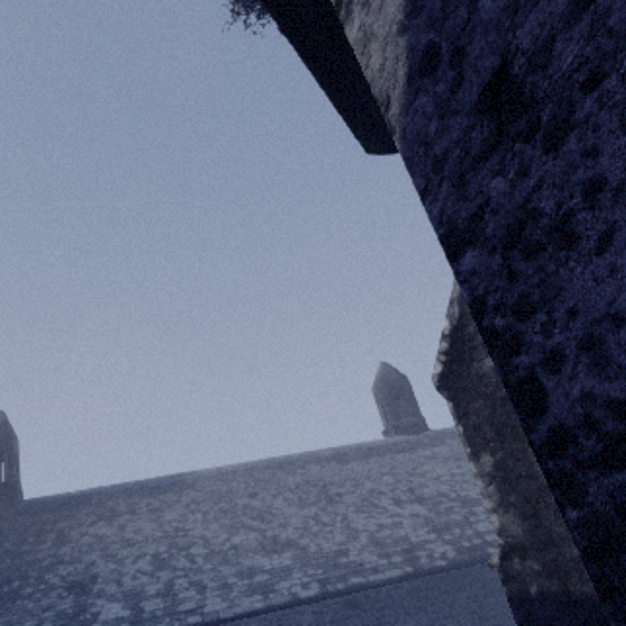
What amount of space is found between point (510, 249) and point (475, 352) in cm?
372

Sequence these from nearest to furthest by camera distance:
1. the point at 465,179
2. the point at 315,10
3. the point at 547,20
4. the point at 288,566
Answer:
1. the point at 547,20
2. the point at 465,179
3. the point at 315,10
4. the point at 288,566

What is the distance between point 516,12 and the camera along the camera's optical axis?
2.81m

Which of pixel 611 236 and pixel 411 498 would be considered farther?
pixel 411 498

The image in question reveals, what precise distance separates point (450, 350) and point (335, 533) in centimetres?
1848

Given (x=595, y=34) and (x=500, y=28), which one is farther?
(x=500, y=28)

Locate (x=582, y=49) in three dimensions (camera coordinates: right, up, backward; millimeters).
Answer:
(1017, 1022, -2516)

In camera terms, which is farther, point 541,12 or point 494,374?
point 494,374

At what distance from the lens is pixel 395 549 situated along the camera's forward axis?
2289cm

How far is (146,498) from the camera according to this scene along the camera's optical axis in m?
25.8

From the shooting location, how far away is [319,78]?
6.77 meters

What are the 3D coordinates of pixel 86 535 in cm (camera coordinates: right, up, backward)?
(-875, -847, -2312)

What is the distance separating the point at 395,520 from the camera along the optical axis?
968 inches

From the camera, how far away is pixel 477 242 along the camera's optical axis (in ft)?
10.8

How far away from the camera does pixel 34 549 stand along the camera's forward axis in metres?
22.3

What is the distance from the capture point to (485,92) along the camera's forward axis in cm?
307

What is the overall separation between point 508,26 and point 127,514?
2506cm

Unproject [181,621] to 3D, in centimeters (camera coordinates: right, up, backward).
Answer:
(-417, -948, -1918)

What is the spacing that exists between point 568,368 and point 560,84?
46.3 inches

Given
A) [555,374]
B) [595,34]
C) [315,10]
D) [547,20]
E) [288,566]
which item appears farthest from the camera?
[288,566]

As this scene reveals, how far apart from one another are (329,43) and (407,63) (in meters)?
3.13

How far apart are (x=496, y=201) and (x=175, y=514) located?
24.0 m

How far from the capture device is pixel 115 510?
24.8 metres
